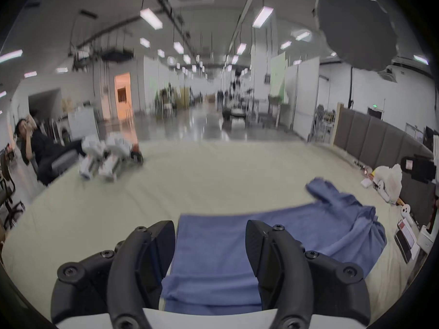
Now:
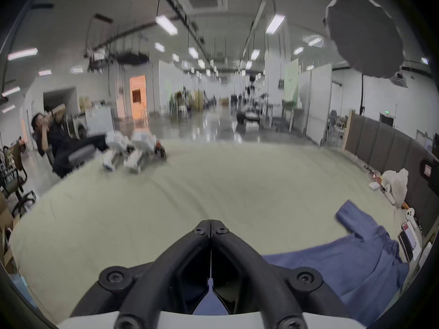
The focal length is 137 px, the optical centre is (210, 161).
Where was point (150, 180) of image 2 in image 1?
[125, 188]
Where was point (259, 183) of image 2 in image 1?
[239, 188]
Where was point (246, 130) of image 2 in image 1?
[232, 127]
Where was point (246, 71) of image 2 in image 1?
[233, 65]
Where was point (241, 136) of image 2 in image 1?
[227, 134]
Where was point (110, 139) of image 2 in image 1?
[86, 144]
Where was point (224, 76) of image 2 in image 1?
[210, 72]
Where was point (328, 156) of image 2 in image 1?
[316, 152]
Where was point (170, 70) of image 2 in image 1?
[155, 66]
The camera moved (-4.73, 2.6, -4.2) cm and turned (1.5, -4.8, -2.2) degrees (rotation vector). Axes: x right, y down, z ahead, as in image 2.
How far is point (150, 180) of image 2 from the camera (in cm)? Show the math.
Match in image 1: (125, 188)
Lens distortion: too large to triangulate
Depth ~ 51.5 cm
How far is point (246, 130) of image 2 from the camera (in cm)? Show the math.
Match in image 1: (232, 127)
Lens distortion: small
Corrected for the turn = (232, 127) rotated by (-1.5, 4.8, 2.2) degrees = (245, 131)
Parallax in x = 245 - 246 = -1 px, too small to triangulate
Depth ~ 332.5 cm
